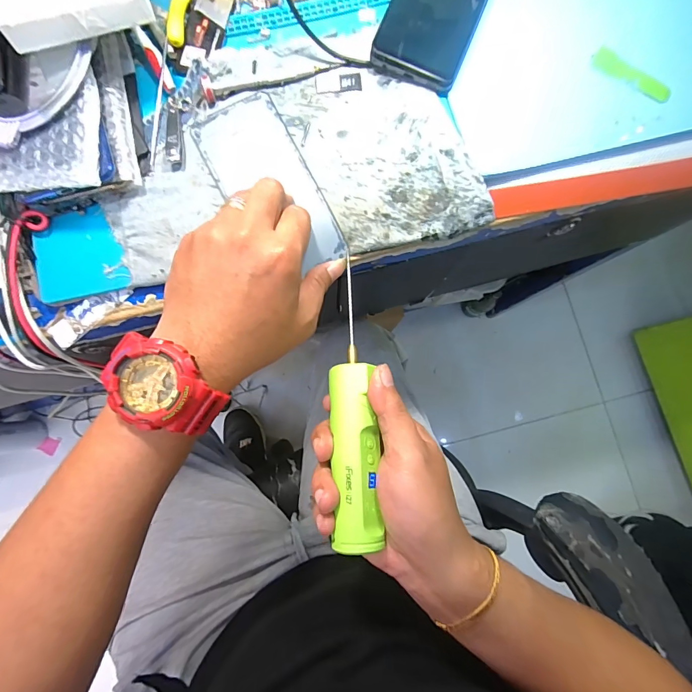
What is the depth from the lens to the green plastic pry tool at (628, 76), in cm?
31.0
